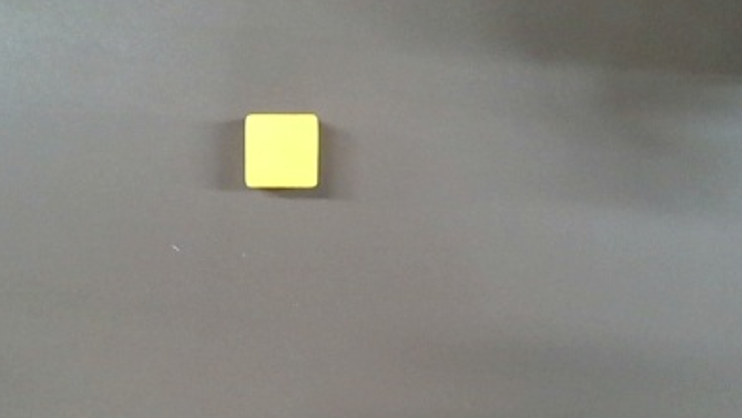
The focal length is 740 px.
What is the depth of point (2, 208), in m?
0.559
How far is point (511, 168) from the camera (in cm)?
55.2
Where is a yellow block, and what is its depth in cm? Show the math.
Pixel: (279, 141)
Edges: (281, 114), (281, 187)
Span in the image = 187 - 114 = 73 px
Actual span ≈ 5.0 cm
Distance = focal length * actual span / span in the image = 740 * 5.0 / 73 = 50.7 cm
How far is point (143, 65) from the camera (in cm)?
54.4
